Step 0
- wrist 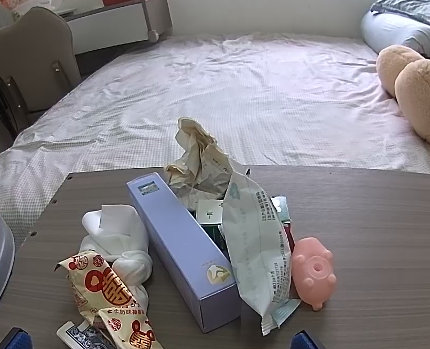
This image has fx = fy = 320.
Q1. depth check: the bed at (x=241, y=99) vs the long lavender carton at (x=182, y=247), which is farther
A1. The bed

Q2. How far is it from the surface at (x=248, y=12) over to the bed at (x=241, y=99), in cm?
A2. 108.8 cm

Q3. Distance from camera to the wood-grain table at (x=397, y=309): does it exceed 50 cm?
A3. No

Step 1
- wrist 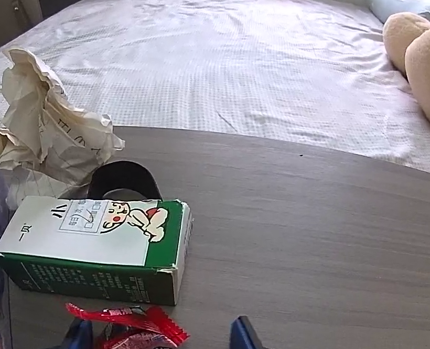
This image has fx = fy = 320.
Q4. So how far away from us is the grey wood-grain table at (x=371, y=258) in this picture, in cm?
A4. 15.3 cm

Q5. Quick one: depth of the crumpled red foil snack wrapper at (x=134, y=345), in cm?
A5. 10.3 cm

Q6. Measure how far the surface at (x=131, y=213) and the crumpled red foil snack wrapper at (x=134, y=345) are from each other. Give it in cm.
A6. 5.4 cm

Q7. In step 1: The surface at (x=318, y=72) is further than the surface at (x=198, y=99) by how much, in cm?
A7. 11.8 cm

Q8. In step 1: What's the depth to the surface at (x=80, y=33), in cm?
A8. 72.8 cm

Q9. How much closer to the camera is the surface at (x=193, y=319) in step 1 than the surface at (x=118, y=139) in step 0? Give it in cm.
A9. 55.8 cm

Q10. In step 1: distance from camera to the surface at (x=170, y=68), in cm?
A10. 53.1 cm

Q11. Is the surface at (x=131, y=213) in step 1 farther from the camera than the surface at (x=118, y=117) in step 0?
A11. No

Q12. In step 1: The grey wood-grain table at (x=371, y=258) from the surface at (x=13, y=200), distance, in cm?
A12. 19.8 cm

